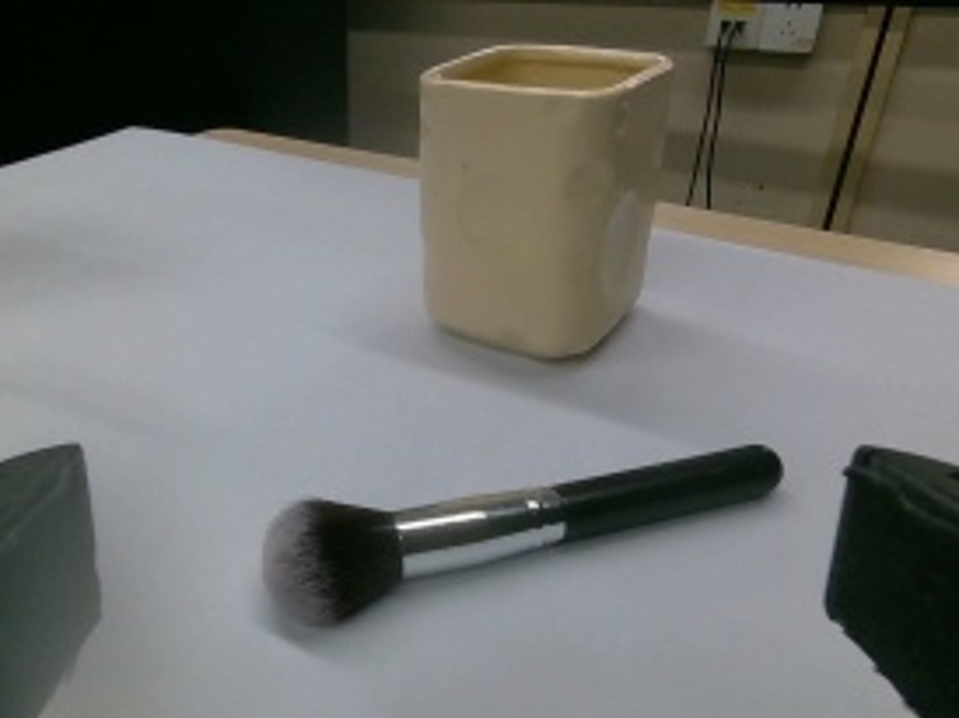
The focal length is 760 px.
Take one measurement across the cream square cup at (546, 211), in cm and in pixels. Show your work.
True size ~ 13.5 cm
Edge pixels: (546, 47), (546, 355)
Size in pixels = 355 - 47 = 308 px
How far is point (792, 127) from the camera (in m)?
1.330
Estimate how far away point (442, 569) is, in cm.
22.0
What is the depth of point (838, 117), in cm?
129.0
